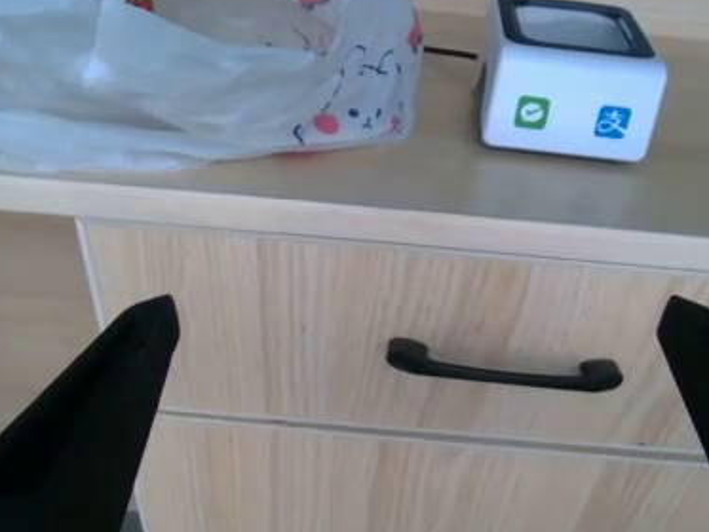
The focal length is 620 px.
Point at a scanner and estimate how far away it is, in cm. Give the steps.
Pixel: (569, 73)
Edge pixels: (484, 69), (663, 89)
Span in the image = √((663 - 484)² + (89 - 69)²) = 180 px
Actual span ≈ 9.7 cm
Distance = focal length · actual span / span in the image = 620 · 9.7 / 180 = 33.4 cm
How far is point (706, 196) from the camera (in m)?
0.322
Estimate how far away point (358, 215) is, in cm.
29.5
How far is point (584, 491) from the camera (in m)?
0.433
